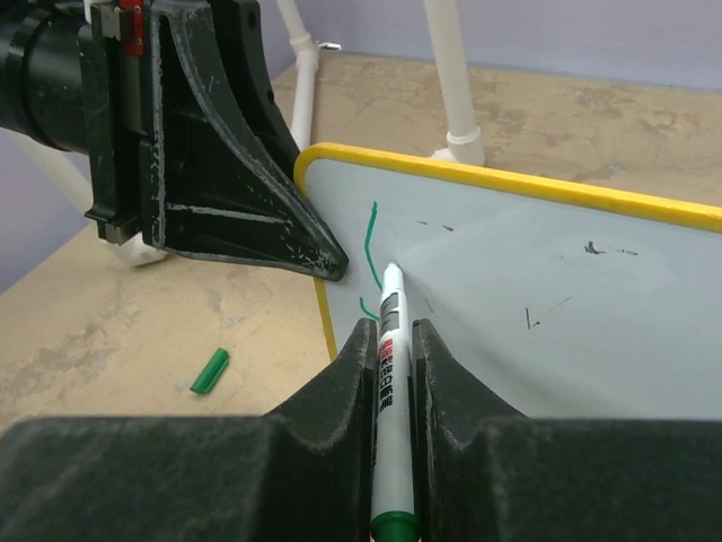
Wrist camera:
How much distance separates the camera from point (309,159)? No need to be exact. 21 centimeters
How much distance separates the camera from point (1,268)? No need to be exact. 63 centimeters
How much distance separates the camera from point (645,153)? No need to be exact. 44 centimeters
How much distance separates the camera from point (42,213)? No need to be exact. 65 centimeters
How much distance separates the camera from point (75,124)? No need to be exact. 20 centimeters
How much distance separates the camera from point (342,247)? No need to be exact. 22 centimeters
